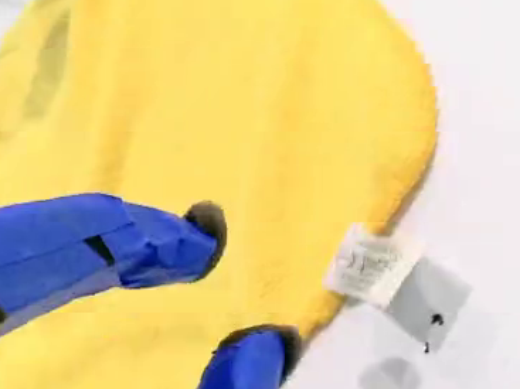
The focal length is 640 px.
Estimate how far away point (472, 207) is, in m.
0.179
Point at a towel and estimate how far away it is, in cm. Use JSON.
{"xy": [184, 65], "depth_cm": 26.6}
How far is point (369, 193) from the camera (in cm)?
19.7
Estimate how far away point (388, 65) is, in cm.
20.3
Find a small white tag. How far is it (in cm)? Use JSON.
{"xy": [370, 268], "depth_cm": 18.6}
